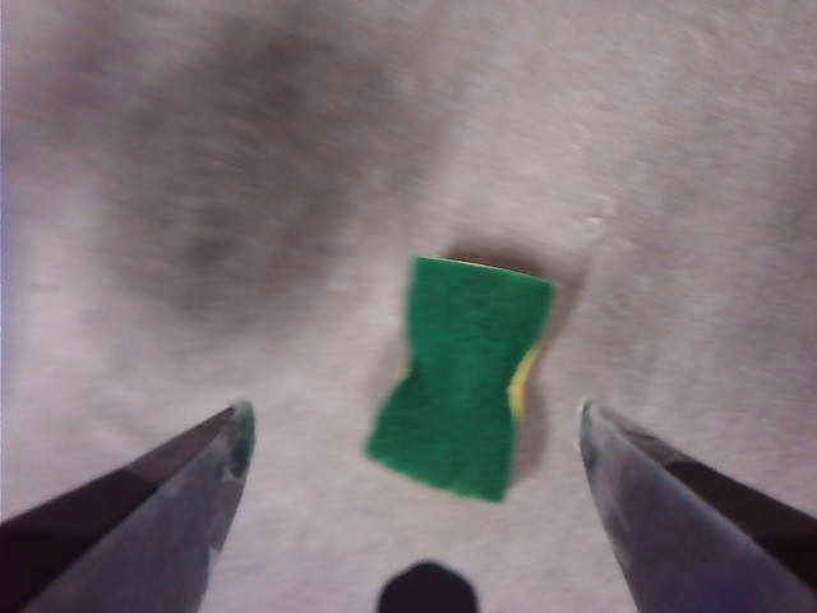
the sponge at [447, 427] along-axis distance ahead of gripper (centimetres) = 9.9
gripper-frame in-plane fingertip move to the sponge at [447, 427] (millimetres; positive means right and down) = +13, +68
